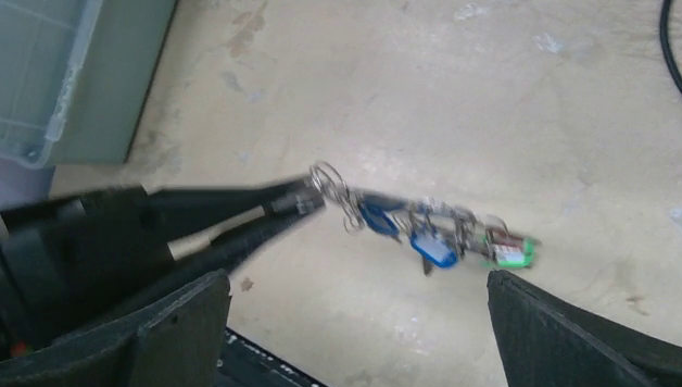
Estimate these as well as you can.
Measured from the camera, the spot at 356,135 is 46 cm away.
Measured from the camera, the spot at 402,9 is 45 cm away.
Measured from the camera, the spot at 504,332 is 13 cm away.
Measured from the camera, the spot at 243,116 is 53 cm away.
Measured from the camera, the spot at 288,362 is 48 cm away.
